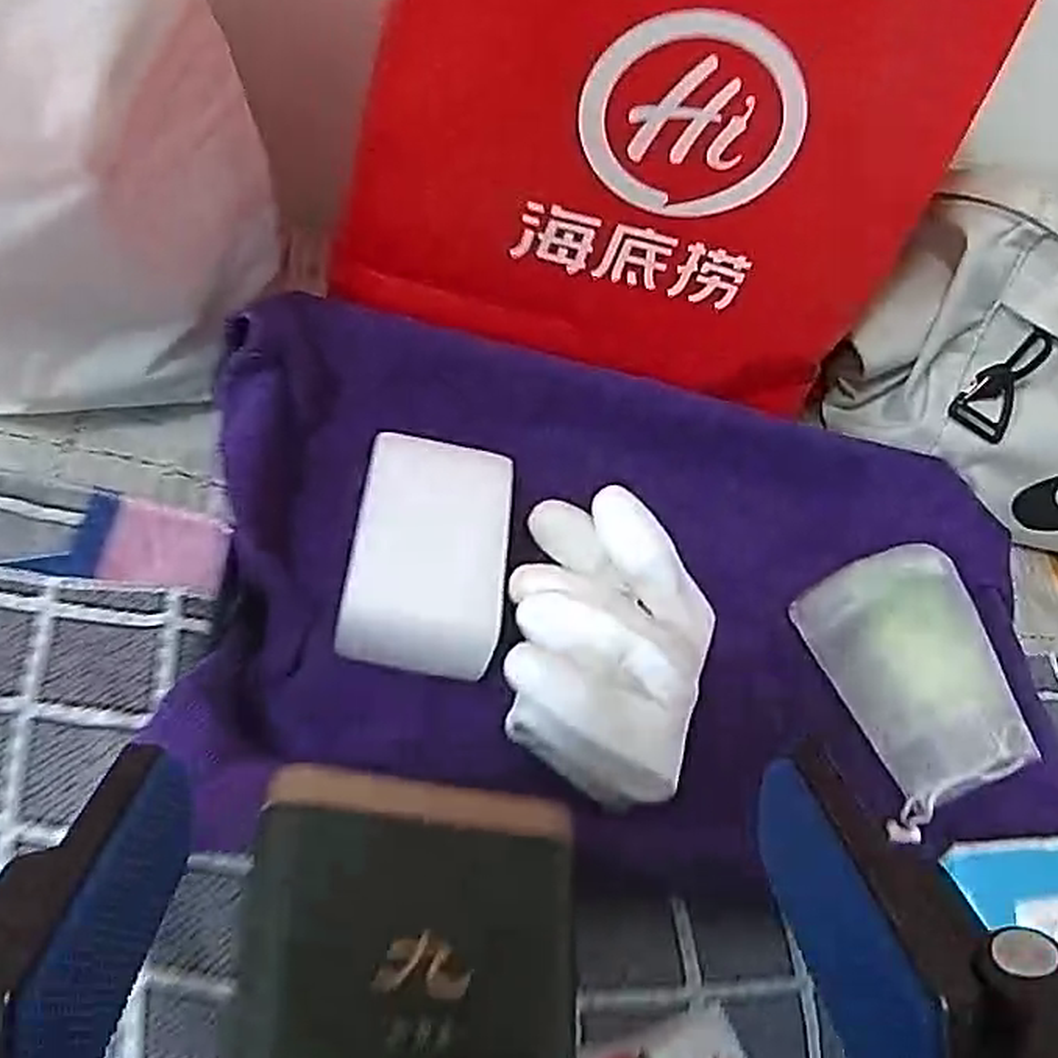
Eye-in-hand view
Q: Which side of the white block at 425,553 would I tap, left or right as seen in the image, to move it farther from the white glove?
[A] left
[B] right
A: B
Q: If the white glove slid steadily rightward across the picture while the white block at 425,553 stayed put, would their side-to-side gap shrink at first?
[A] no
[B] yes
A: A
